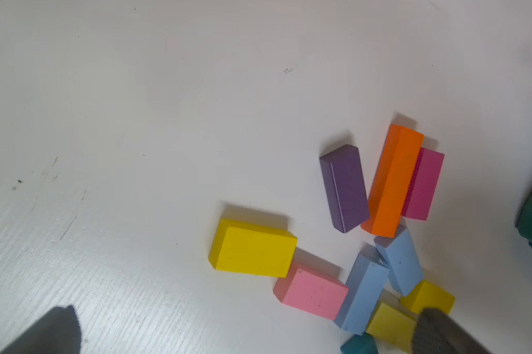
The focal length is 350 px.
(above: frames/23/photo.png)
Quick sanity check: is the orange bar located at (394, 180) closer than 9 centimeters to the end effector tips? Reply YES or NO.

NO

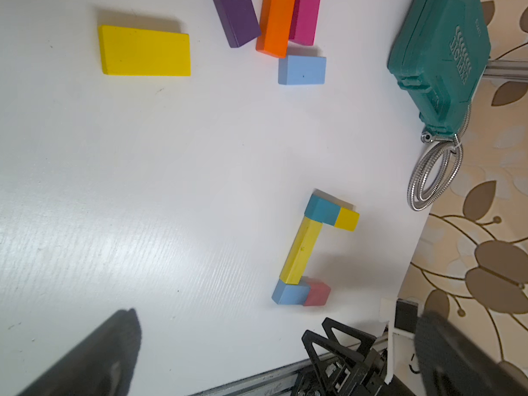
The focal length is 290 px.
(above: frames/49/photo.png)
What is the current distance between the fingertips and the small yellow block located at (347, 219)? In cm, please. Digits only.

36.6

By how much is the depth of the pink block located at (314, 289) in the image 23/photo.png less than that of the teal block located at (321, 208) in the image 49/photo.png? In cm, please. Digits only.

12.1

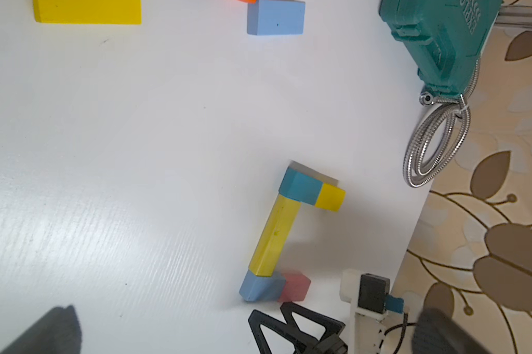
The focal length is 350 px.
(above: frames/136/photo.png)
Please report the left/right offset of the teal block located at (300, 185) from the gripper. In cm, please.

6.1 right

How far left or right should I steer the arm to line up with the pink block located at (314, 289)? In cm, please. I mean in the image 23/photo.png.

5.3 right

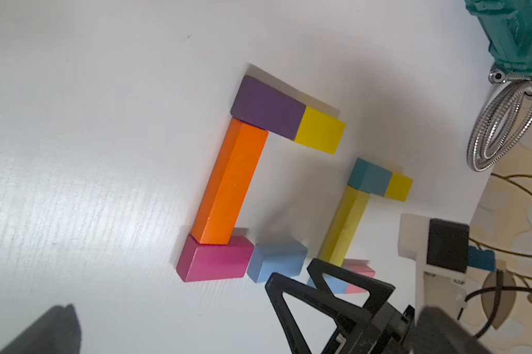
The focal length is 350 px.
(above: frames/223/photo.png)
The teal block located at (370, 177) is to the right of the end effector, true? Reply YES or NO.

YES

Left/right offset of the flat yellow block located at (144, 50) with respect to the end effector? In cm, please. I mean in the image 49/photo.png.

9.5 left

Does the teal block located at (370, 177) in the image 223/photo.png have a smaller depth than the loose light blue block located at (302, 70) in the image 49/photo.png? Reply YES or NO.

NO

